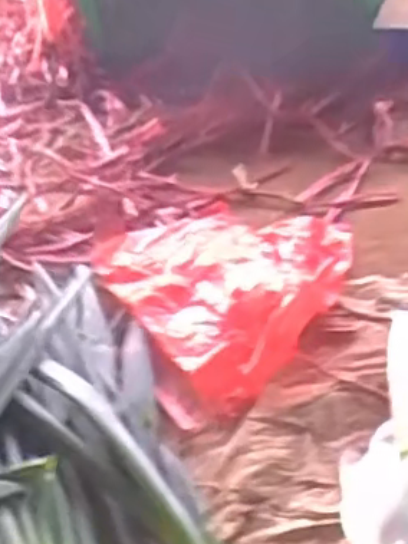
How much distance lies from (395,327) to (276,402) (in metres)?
0.170

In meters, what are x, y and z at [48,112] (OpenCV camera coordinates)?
(-0.272, -0.278, 1.541)

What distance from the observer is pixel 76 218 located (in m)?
1.216

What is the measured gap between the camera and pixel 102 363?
95.0 cm

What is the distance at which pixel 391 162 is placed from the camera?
1229 mm

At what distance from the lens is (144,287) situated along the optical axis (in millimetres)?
1046

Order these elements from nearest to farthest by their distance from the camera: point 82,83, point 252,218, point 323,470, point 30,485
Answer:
point 30,485 < point 323,470 < point 252,218 < point 82,83

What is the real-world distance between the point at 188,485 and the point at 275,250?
327 millimetres

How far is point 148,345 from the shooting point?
0.970 metres

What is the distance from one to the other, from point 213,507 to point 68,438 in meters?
0.151

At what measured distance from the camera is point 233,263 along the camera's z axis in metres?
1.014

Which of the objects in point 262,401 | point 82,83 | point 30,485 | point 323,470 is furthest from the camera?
point 82,83

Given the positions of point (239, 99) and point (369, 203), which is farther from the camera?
point (239, 99)

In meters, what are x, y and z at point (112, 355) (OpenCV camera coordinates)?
(-0.105, 0.098, 0.981)

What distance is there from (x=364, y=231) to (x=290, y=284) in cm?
20.9

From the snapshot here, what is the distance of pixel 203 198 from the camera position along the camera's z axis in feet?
3.974

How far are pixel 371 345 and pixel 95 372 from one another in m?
0.307

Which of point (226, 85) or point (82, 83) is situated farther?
point (82, 83)

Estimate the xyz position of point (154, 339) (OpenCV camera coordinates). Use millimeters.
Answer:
(-56, 79, 970)

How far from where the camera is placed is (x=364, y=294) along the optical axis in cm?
99.9

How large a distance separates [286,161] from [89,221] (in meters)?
0.306

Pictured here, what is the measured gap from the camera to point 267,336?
89.7cm

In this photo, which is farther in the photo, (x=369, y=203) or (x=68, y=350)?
(x=369, y=203)
